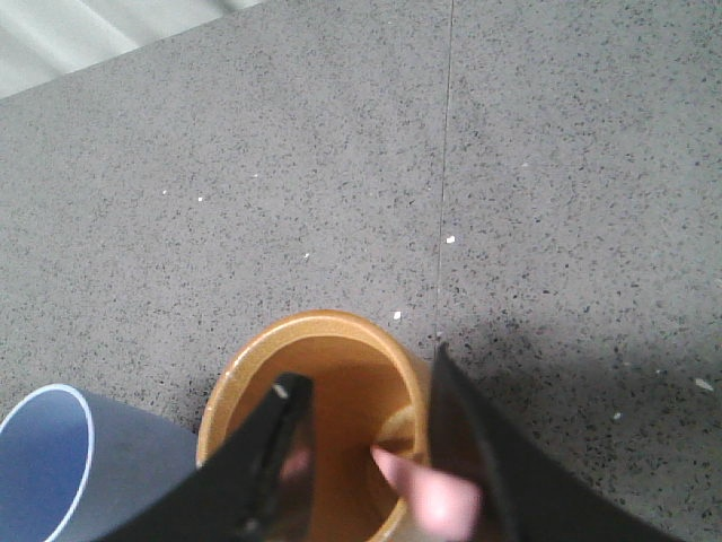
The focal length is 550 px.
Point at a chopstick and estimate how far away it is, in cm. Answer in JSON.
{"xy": [423, 486], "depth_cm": 10.5}
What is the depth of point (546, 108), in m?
0.339
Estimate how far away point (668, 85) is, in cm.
31.0
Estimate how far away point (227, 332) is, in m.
0.380
